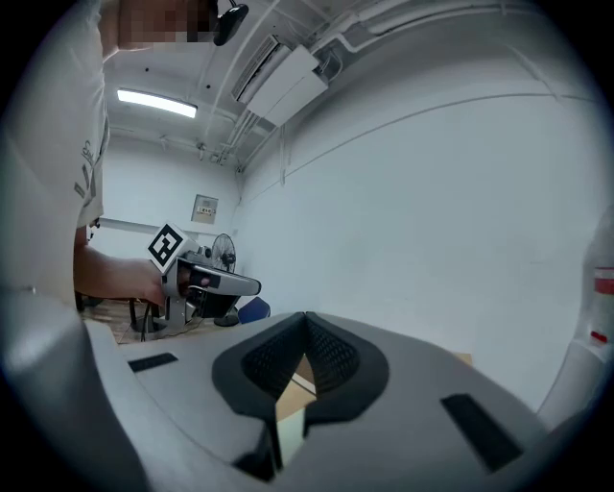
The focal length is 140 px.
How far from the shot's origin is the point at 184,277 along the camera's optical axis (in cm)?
18.0

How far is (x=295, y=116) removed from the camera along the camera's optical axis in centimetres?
175.3

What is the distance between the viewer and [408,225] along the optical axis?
686 millimetres

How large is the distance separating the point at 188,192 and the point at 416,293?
11.710ft

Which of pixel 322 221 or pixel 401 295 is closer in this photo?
pixel 401 295

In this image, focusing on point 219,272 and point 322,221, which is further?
point 322,221

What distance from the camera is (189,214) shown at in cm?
233.7

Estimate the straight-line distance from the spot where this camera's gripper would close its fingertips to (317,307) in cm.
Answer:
107.3

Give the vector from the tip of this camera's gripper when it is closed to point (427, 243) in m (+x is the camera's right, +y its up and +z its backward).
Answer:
(0.605, 0.042, -0.497)

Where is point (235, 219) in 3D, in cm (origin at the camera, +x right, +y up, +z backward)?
(-153.5, 46.7, -289.2)

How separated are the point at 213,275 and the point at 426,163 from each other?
1.033m

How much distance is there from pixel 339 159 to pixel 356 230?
2.053 ft

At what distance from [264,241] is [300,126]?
1.623 meters

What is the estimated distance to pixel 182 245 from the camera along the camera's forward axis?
0.579 ft

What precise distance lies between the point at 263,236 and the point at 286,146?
1.283m

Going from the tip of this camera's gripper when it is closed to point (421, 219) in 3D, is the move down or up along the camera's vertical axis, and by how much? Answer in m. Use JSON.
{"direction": "up", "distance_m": 0.166}

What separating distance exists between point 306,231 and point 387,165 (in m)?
0.803

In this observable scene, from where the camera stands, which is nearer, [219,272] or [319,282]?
[219,272]

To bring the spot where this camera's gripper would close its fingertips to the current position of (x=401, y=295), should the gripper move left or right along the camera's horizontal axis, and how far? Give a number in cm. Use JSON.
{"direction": "right", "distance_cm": 50.3}

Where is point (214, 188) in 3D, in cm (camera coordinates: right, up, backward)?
(-196.0, 110.8, -265.4)

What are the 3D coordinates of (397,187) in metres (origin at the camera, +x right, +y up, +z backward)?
(0.528, 0.314, -0.743)

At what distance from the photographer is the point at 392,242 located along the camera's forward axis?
2.429ft

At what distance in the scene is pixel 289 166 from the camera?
1.667 m

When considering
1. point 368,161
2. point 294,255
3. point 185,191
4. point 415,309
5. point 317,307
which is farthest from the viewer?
point 185,191

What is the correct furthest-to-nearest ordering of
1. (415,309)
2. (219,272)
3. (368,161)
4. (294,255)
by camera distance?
(294,255) > (368,161) > (415,309) > (219,272)

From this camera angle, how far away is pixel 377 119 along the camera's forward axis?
2.804 ft

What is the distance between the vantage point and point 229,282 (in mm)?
199
